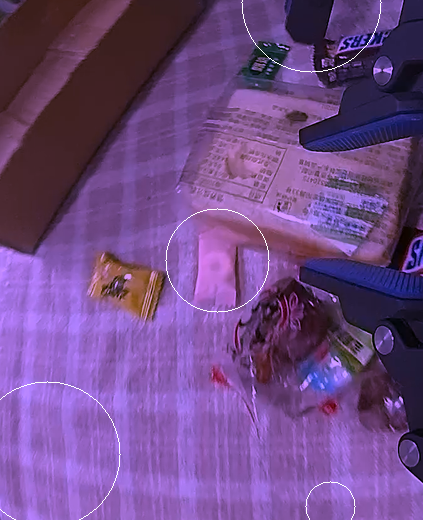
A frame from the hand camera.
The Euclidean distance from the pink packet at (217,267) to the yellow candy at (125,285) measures 0.054 metres.
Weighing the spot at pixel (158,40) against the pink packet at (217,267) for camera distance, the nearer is the pink packet at (217,267).
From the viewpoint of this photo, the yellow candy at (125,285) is 0.217 metres away.
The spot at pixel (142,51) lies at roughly 0.245 metres from the camera.
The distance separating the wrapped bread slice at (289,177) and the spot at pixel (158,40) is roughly 0.165 metres.
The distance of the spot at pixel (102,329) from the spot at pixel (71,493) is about 0.112 metres.
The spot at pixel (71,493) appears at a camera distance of 0.199 metres.
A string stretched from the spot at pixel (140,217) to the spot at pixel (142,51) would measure 0.122 metres.
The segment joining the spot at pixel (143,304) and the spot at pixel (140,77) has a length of 0.166 metres.
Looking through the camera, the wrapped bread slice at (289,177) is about 0.174 metres away.
